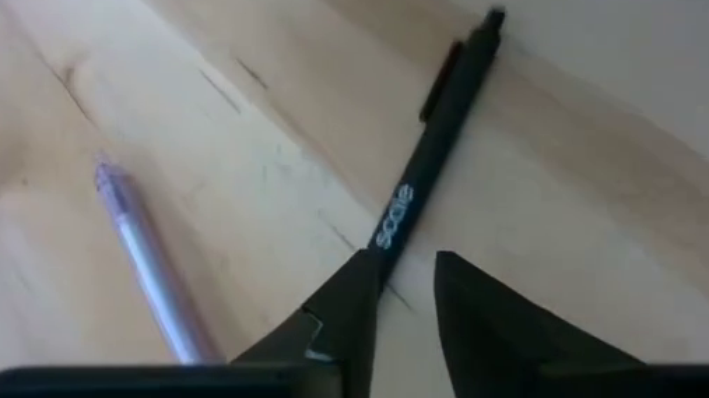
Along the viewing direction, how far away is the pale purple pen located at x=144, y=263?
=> From where the picture was taken, the pale purple pen located at x=144, y=263 is about 0.147 metres away.
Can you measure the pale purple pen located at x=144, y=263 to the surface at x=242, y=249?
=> The direct distance between the pale purple pen located at x=144, y=263 and the surface at x=242, y=249 works out to 0.033 metres.
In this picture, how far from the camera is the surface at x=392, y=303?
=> The distance between the lens and the surface at x=392, y=303 is 0.131 metres.
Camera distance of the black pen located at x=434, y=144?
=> The depth of the black pen located at x=434, y=144 is 0.137 metres.
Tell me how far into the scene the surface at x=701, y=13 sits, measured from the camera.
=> The distance from the camera to the surface at x=701, y=13 is 0.136 metres.
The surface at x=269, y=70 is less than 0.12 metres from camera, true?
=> no
